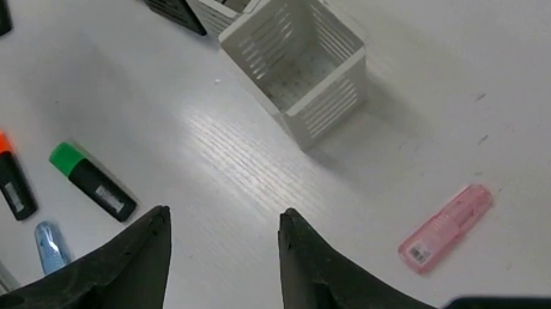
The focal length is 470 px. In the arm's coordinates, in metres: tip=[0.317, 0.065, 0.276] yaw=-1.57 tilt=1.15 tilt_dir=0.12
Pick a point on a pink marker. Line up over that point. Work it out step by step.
Pink marker: pixel (437, 237)
Spot straight below the gripper: (313, 261)
Error right in the picture ≈ 0.098 m
Error up in the picture ≈ 0.017 m
Picture right, in the arm's axes = (cos(yaw), sin(yaw)) = (cos(-1.57), sin(-1.57)) = (0.001, -1.000)
Picture up, in the arm's axes = (-sin(yaw), cos(yaw)) = (1.000, 0.001)
Move = error right · picture right + error up · picture up = 0.098 · (0.001, -1.000) + 0.017 · (1.000, 0.001) = (0.017, -0.098) m
Target = tip + move = (0.317, 0.065) + (0.017, -0.098) = (0.334, -0.033) m
Length of the move = √(0.017² + (-0.098)²) = 0.099 m
Lined up before the move (within 0.02 m)? 0.099 ≥ 0.02, so no
